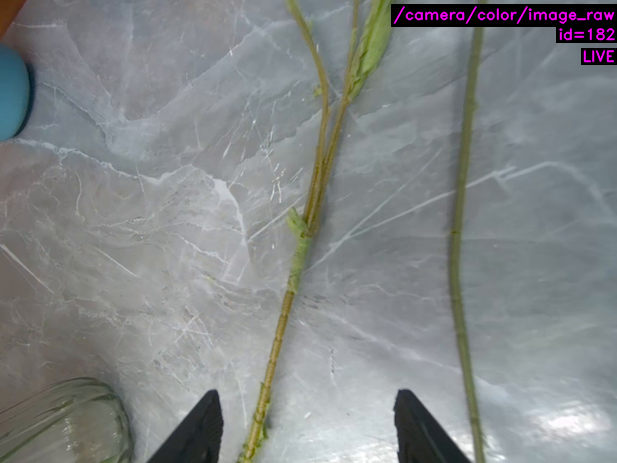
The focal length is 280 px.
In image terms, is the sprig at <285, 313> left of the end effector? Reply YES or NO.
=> YES.
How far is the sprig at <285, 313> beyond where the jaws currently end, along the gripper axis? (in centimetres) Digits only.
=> 7.7
